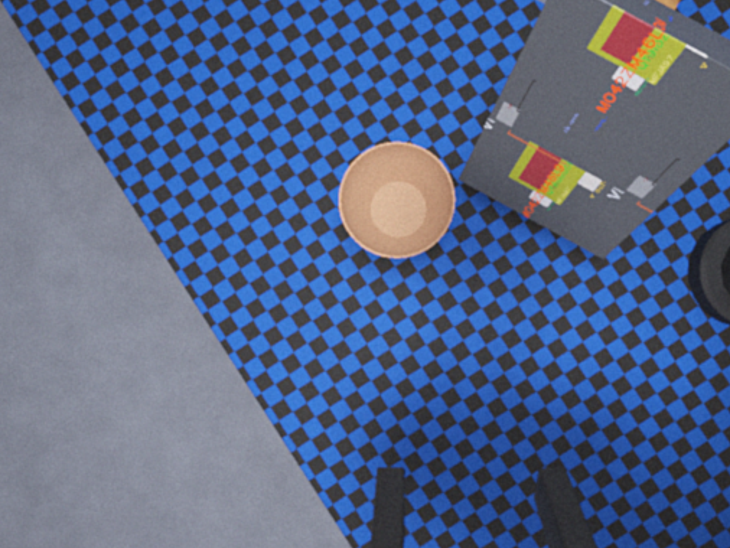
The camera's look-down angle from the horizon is 83°.
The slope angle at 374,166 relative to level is 60°.
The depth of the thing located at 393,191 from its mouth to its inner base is 1.3 inches.
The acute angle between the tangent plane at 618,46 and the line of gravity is 34°.
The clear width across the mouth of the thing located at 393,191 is 3.3 inches.
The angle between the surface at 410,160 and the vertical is 29°.
